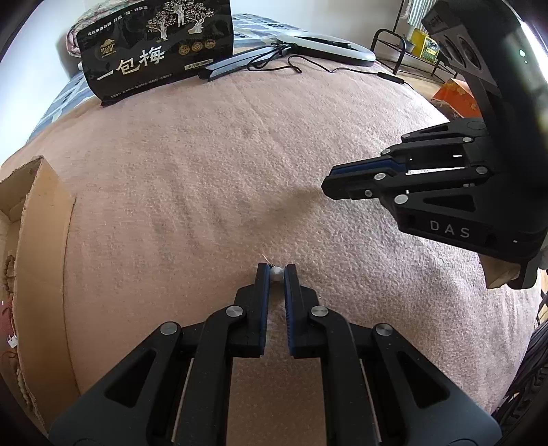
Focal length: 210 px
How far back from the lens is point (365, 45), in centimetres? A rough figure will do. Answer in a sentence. The distance between the lens and point (365, 45) is 141 centimetres.
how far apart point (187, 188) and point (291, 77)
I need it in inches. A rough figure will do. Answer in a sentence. Going straight from point (187, 188) to point (291, 77) covers 9 inches.
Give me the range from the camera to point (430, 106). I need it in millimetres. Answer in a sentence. The estimated depth of point (430, 106) from the camera is 305 millimetres.
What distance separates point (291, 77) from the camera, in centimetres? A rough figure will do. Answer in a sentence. The camera is separated from point (291, 77) by 27 centimetres.
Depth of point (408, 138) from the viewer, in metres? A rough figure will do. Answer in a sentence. From where the picture was taken, point (408, 138) is about 0.13 metres away.
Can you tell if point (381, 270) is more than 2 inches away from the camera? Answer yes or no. yes
